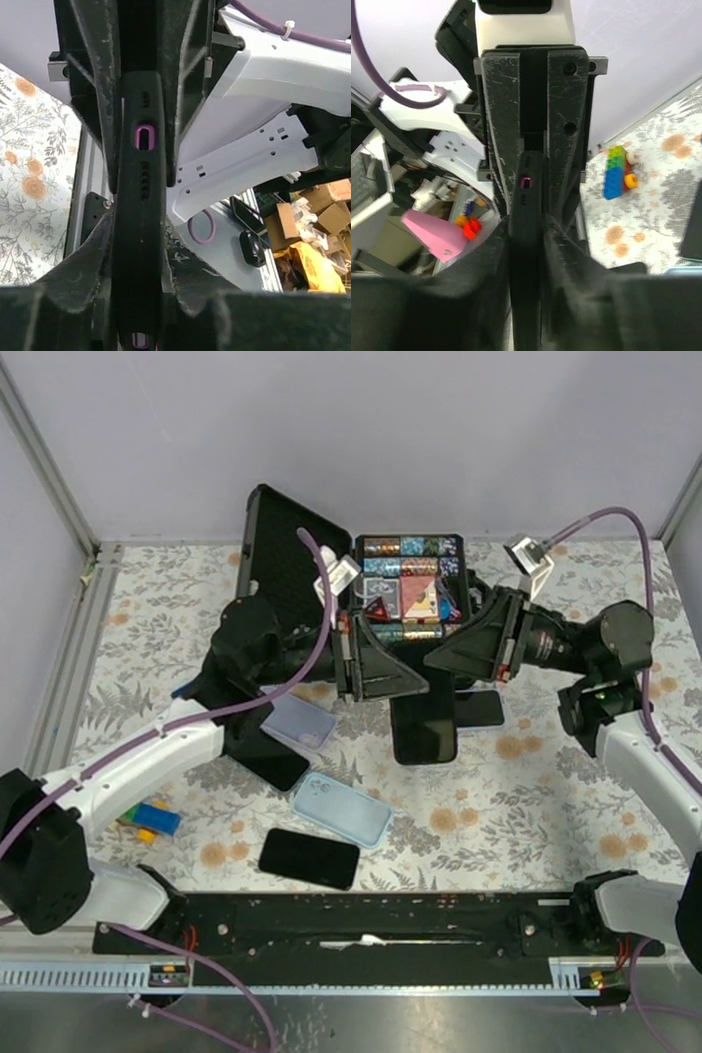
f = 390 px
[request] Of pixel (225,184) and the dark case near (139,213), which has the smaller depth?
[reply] The dark case near (139,213)
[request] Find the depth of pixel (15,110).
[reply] Approx. 622 millimeters
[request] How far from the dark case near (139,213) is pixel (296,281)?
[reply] Approx. 2721 millimeters
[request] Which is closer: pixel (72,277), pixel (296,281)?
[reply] Pixel (72,277)
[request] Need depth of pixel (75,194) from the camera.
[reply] Approx. 618 millimeters
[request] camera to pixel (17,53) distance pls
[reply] Approx. 677 millimeters
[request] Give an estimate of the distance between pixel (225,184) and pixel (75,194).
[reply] Approx. 263 millimeters
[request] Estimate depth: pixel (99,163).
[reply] Approx. 704 millimeters
